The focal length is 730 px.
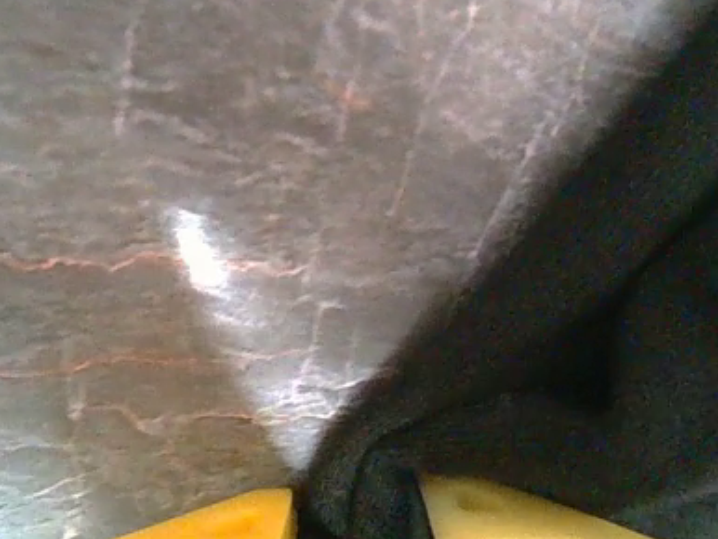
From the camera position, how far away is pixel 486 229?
2.87 inches

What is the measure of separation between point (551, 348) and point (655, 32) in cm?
3.5

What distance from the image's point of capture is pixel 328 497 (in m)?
0.091

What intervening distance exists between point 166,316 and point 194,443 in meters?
0.020

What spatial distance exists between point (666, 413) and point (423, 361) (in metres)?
0.026

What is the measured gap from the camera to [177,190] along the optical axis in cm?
6.0

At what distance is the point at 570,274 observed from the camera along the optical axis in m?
0.076

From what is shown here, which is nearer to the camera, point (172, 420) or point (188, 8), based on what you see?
point (188, 8)

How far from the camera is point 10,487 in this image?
3.07 inches

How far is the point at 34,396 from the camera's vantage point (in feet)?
0.230

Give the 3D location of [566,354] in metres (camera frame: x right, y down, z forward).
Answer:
(0.023, 0.009, 0.082)

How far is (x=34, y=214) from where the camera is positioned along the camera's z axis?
2.26 inches

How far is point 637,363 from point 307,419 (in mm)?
36

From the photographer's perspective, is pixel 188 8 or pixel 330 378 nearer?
pixel 188 8

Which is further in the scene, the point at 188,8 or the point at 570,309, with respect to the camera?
the point at 570,309

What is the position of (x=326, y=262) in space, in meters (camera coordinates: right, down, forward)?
(-0.003, -0.001, 0.070)

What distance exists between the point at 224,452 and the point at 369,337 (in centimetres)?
2.2

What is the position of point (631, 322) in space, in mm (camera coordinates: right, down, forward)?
(29, 6, 78)

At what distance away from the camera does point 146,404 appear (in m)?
0.075

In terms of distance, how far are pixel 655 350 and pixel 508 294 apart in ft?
0.052

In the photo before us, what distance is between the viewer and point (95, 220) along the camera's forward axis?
0.059 meters
